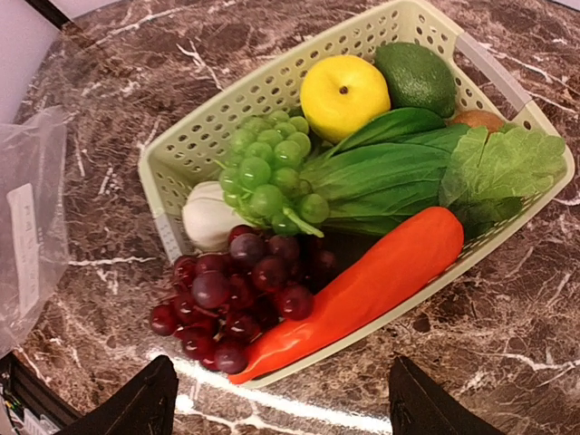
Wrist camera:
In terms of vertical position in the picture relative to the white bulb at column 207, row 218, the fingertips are further down.
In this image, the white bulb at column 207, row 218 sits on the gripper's left.
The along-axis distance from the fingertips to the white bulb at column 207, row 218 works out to 13.7 centimetres.
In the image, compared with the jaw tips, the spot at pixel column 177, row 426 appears lower.
